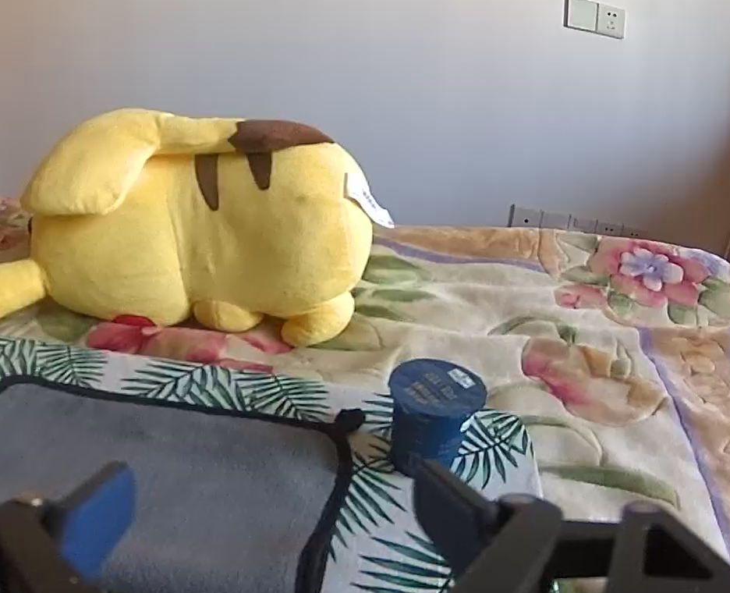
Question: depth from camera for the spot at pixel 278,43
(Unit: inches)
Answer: ~54.4 in

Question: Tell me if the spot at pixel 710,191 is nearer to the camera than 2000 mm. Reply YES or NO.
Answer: YES

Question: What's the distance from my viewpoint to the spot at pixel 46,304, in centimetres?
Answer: ~55.6 cm

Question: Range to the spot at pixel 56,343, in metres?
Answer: ~0.476 m

